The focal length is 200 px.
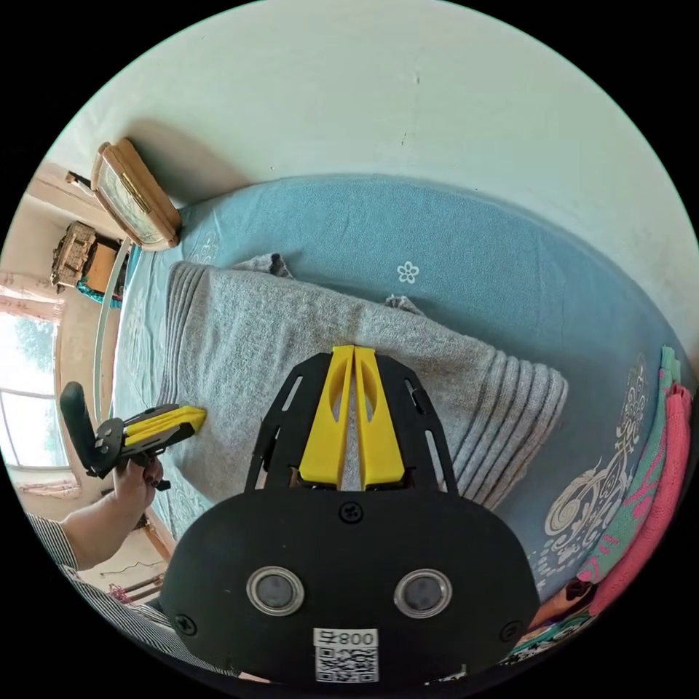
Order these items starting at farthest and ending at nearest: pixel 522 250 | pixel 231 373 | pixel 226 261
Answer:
pixel 226 261
pixel 231 373
pixel 522 250

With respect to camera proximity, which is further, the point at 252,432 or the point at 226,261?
the point at 226,261

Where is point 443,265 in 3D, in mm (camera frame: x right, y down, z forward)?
(111, -109, 218)

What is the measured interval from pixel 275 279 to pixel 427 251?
0.196 m

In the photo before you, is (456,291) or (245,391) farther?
(245,391)

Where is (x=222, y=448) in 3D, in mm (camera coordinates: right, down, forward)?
(-212, 152, 274)

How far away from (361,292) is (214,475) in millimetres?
381

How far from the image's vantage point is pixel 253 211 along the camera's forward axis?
0.321 m

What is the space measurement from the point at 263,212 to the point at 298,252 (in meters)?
0.153

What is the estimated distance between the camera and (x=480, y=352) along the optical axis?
16.9 centimetres

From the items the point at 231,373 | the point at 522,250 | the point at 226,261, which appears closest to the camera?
the point at 522,250

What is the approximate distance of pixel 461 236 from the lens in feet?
0.695

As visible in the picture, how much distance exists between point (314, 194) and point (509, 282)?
0.327 m

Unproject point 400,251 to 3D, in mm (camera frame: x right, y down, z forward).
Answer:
(61, -131, 234)

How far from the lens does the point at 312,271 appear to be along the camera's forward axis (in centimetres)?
26.8

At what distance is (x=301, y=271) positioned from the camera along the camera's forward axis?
0.273m

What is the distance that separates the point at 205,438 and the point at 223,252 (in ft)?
1.177

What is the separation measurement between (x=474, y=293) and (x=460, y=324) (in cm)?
4.2

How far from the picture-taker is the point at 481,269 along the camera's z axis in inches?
8.04

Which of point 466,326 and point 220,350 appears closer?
point 466,326

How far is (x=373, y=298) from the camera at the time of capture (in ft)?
0.787

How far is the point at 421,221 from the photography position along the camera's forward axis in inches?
8.96

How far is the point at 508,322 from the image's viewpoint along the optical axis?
0.635ft
